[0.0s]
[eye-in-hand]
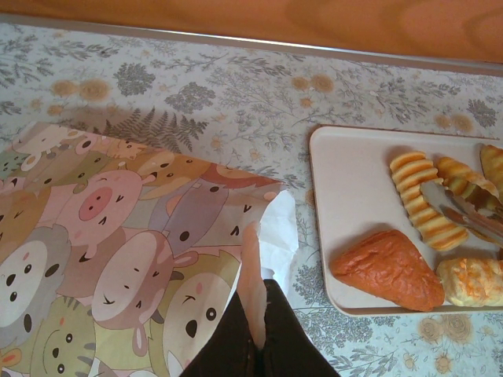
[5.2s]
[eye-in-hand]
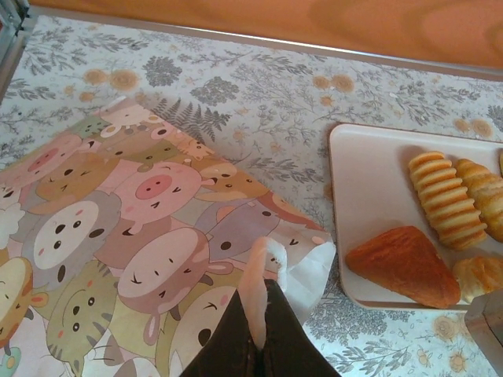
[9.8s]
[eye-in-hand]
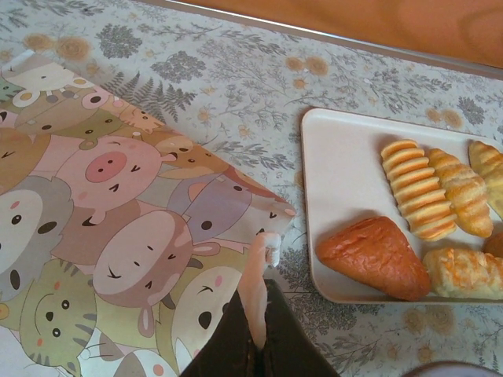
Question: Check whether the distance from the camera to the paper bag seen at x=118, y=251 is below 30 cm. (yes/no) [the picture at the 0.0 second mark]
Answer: Yes

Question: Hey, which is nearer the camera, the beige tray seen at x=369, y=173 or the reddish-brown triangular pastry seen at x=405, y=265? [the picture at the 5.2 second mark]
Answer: The reddish-brown triangular pastry

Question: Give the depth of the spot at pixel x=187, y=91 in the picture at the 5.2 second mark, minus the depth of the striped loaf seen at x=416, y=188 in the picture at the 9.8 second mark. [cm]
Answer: 6.3 cm

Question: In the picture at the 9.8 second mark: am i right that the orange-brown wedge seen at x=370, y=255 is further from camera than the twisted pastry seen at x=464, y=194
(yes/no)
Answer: No

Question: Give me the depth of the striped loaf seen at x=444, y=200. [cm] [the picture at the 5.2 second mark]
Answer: 41.7 cm

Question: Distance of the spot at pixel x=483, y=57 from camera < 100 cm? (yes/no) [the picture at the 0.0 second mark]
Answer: Yes

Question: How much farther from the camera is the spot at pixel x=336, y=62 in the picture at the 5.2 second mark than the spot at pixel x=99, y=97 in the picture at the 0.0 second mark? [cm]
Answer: 11.0 cm

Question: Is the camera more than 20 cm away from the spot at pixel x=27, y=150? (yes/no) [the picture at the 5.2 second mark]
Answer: Yes

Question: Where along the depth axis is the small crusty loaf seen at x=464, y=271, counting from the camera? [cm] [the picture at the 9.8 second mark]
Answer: 36.5 cm

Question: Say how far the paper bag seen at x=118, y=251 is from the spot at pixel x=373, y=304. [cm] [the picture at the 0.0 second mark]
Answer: 32.9 cm

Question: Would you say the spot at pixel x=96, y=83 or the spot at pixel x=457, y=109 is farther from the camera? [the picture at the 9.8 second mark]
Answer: The spot at pixel x=457, y=109

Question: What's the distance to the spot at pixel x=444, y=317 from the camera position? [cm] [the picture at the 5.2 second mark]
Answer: 38.8 cm

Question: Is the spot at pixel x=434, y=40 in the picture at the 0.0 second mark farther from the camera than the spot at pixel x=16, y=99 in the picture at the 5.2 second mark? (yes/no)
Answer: Yes

